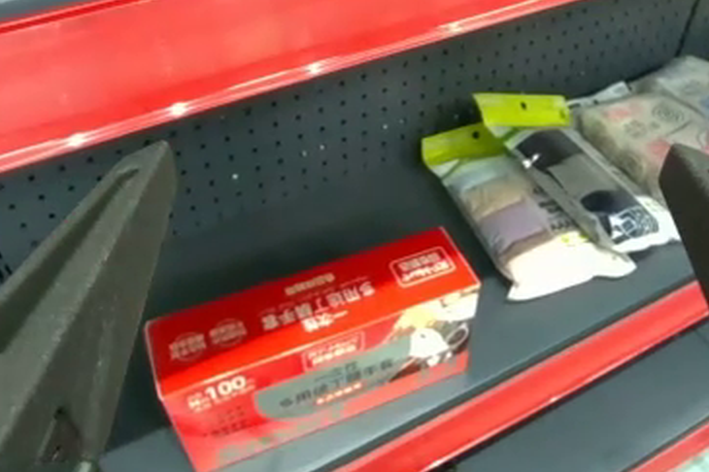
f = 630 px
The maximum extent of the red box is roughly 23.6cm.
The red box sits 44.2cm from the camera.
